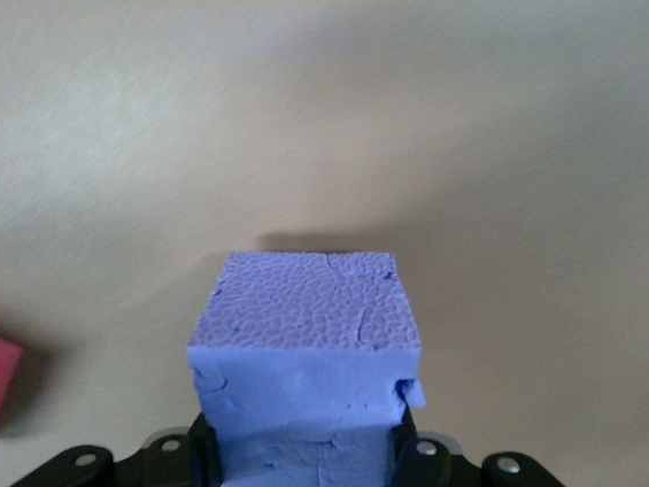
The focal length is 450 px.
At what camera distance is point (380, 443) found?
12.4 centimetres

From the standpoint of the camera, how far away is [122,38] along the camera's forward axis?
0.159 meters

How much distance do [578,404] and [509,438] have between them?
0.126 ft

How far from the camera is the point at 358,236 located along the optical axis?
186 mm

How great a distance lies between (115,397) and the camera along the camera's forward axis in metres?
0.210

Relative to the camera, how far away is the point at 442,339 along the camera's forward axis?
20.3 cm

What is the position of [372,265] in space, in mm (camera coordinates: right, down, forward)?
(16, 8, 149)

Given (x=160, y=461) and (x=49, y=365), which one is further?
(x=49, y=365)

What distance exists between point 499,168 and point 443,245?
0.125ft

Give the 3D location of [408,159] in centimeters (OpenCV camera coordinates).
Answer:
(3.3, -3.3, 17.5)

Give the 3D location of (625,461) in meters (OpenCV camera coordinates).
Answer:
(0.163, 0.118, 0.232)

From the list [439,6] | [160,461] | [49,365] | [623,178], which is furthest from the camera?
[49,365]

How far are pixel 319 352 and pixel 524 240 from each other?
0.119 meters

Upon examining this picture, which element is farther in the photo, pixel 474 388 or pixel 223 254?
pixel 474 388

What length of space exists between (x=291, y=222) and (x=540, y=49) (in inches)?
4.50

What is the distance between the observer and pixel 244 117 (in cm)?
16.9

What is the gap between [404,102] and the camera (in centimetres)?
16.8

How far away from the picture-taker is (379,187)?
0.587 feet

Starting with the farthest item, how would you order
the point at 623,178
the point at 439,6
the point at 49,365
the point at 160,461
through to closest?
the point at 49,365
the point at 623,178
the point at 439,6
the point at 160,461

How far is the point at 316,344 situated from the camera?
111mm

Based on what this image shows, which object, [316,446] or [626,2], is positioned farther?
[626,2]

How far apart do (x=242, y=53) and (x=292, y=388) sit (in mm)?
117
